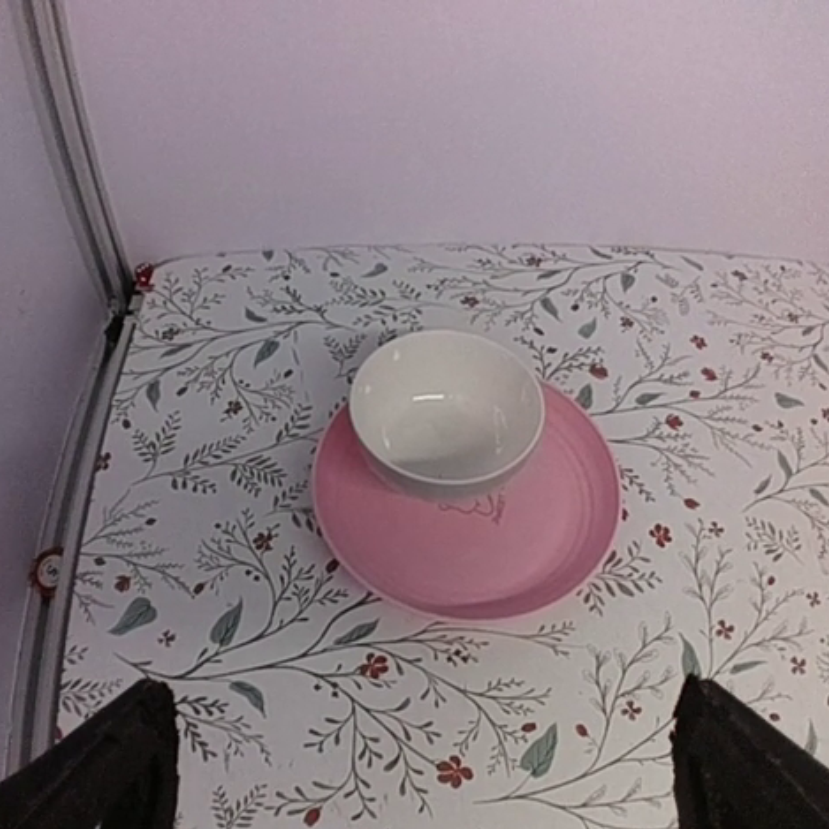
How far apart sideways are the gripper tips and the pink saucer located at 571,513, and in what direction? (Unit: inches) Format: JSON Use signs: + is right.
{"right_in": 3.8}

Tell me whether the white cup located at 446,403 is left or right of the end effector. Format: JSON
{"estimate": "right"}

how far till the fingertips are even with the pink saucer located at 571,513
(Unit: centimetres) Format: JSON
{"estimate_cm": 25.9}

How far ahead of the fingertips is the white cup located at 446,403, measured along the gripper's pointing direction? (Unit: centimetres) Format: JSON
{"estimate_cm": 30.4}

